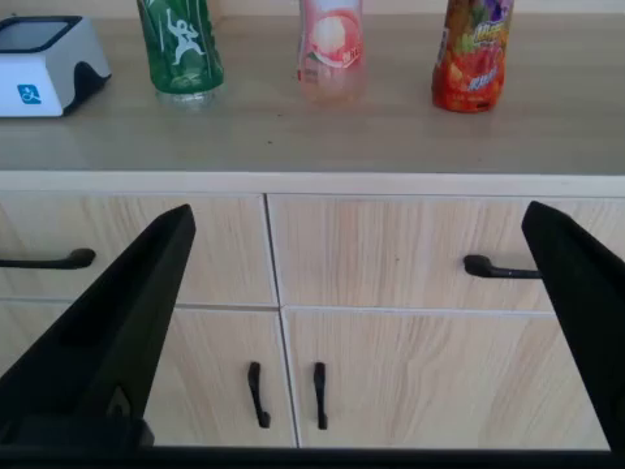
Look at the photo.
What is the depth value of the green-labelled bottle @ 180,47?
about 34.5 centimetres

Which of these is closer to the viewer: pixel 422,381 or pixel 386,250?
pixel 386,250

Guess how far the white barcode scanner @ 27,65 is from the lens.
about 33.7 centimetres

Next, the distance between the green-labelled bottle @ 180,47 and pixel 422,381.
about 37.3 centimetres

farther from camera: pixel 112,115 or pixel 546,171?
pixel 112,115

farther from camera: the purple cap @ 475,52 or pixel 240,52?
pixel 240,52

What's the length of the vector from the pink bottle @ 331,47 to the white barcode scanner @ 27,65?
about 23.6 centimetres

